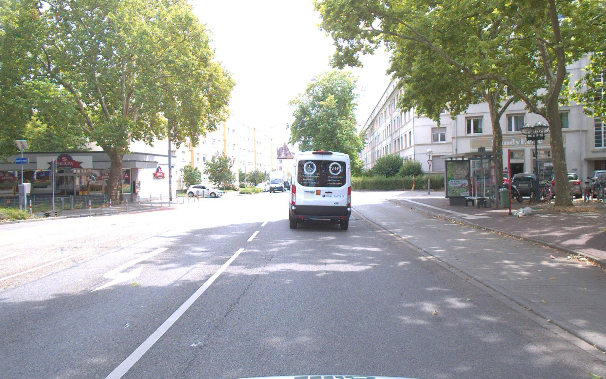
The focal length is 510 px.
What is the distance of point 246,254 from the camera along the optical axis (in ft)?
36.7

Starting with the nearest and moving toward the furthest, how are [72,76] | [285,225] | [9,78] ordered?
[285,225]
[9,78]
[72,76]

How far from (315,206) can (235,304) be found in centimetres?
925

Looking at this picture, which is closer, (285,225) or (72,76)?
(285,225)

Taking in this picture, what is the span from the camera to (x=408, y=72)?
23.4m

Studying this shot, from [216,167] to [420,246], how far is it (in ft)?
227

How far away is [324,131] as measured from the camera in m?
72.6

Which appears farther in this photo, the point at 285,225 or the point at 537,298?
the point at 285,225

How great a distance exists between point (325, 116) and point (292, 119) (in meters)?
4.94

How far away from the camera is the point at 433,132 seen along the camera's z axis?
6057cm

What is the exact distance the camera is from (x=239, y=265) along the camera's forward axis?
977 cm

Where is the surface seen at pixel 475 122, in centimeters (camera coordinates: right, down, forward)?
(1752, -637, 5328)

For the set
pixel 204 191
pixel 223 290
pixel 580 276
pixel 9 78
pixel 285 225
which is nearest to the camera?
pixel 223 290

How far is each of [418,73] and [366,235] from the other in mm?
15095

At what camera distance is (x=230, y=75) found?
36669 millimetres

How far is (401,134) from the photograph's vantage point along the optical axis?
6990 cm

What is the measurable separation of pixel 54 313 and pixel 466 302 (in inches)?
207

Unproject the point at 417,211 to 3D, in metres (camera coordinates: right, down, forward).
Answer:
(5.29, 1.14, 24.68)

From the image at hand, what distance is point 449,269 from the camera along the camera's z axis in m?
9.28

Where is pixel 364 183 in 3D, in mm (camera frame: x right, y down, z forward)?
(6312, -340, 57412)

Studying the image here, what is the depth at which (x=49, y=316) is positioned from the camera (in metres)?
6.11

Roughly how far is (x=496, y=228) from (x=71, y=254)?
11.9 m
